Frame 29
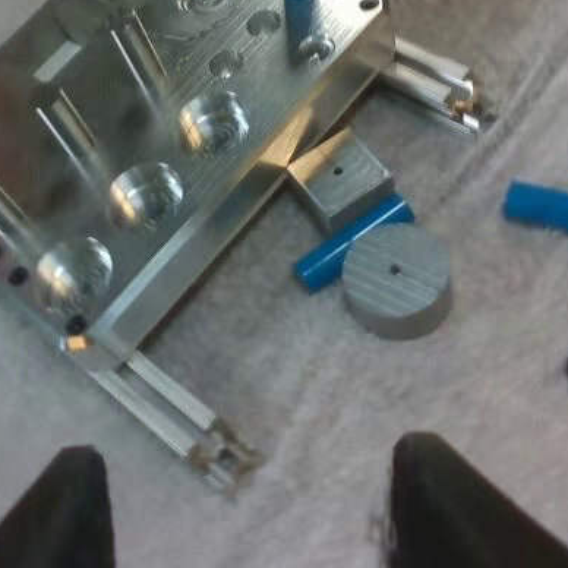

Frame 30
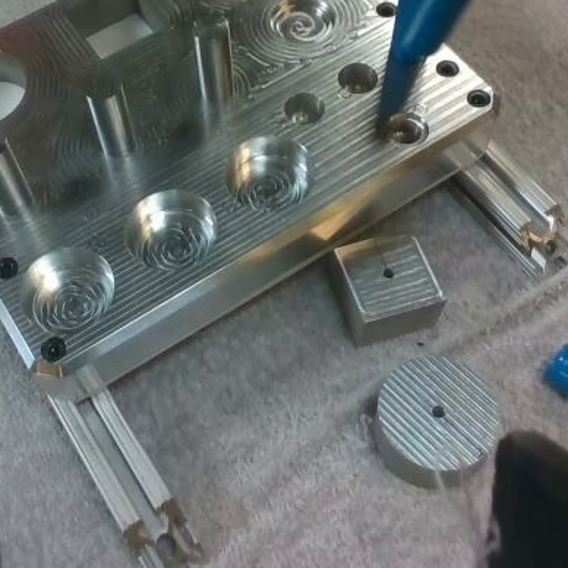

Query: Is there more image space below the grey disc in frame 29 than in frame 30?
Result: yes
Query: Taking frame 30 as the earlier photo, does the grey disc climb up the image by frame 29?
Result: yes
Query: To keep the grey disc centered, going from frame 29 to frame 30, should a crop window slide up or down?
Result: down
